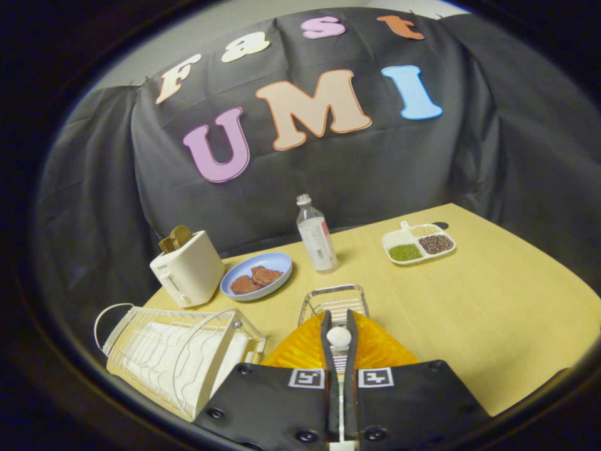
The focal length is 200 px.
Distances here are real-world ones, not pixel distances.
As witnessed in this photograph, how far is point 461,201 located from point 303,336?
2.862 ft

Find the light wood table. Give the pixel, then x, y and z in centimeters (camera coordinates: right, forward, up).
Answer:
(499, 313), at (28.0, 16.0, -14.8)

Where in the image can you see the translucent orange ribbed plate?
(373, 347)

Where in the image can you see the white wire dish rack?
(179, 356)

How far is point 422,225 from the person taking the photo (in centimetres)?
48.4

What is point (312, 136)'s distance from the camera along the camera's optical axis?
0.688 metres

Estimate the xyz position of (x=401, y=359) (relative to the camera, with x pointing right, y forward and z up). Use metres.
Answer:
(0.044, 0.069, -0.074)

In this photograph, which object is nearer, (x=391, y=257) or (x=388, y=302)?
(x=388, y=302)

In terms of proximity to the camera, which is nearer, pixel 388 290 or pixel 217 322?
pixel 388 290

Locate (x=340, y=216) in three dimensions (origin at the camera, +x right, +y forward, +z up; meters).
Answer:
(0.152, 0.783, 0.041)

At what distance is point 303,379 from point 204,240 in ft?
1.985

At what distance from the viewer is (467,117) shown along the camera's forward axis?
511 mm

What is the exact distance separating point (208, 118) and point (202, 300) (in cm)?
79.1

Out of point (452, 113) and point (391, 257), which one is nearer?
point (391, 257)

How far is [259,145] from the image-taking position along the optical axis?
2.381 ft

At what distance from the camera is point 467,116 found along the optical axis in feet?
1.671

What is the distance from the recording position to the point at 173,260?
17.55 inches

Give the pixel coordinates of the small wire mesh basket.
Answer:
(335, 300)

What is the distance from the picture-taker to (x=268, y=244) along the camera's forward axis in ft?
2.906

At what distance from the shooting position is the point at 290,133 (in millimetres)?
694

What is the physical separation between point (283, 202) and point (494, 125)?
1.016 meters

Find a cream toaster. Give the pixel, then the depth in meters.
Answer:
(188, 267), 0.473 meters

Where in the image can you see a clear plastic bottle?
(317,233)
